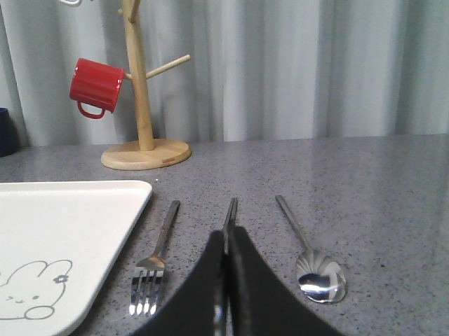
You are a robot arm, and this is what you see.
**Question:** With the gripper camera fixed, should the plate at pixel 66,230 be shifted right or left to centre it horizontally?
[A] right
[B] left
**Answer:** A

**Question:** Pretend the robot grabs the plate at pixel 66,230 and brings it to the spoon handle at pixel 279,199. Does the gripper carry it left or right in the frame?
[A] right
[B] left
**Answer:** A

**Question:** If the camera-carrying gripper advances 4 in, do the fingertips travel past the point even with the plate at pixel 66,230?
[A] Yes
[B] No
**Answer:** B

